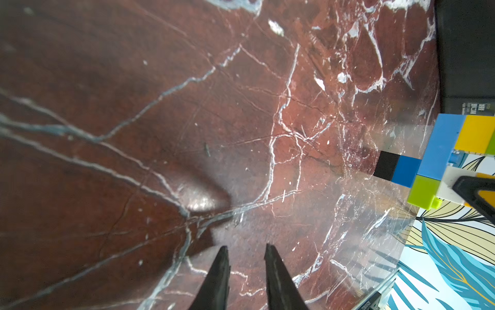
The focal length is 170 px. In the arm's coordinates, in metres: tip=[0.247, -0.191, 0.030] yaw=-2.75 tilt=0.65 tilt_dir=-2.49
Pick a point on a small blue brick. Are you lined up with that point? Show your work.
Small blue brick: pixel (408, 164)
Where the gripper would land if lowered straight down: (231, 234)
Offset right in the picture ≈ 0.217 m
Offset up in the picture ≈ 0.006 m
Picture right, in the arm's axes = (cos(yaw), sin(yaw)) = (cos(-2.75), sin(-2.75)) = (-0.924, -0.382)
Picture up, in the arm's axes = (-sin(yaw), cos(yaw)) = (0.382, -0.924)
Move = offset right * picture right + offset up * picture up = 0.217 * (-0.924, -0.382) + 0.006 * (0.382, -0.924) = (-0.198, -0.088) m
New position = tip + move = (0.247, -0.191) + (-0.198, -0.088) = (0.049, -0.279) m
Length of the move = sqrt((-0.198)^2 + (-0.088)^2) = 0.217 m
Lined up (within 0.02 m)? 0.217 >= 0.02, so no
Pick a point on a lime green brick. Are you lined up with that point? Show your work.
Lime green brick: pixel (421, 197)
Where the gripper would land if lowered straight down: (231, 234)
Offset right in the picture ≈ 0.203 m
Offset up in the picture ≈ -0.021 m, ignoring height (the point only appears above the landing spot because of the viewpoint)
Picture right, in the arm's axes = (cos(yaw), sin(yaw)) = (cos(-2.75), sin(-2.75)) = (-0.924, -0.382)
Picture up, in the arm's axes = (-sin(yaw), cos(yaw)) = (0.382, -0.924)
Move = offset right * picture right + offset up * picture up = 0.203 * (-0.924, -0.382) + (-0.021) * (0.382, -0.924) = (-0.196, -0.058) m
New position = tip + move = (0.247, -0.191) + (-0.196, -0.058) = (0.051, -0.249) m
Length of the move = sqrt((-0.196)^2 + (-0.058)^2) = 0.204 m
Lined up (within 0.02 m)? 0.204 >= 0.02, so no
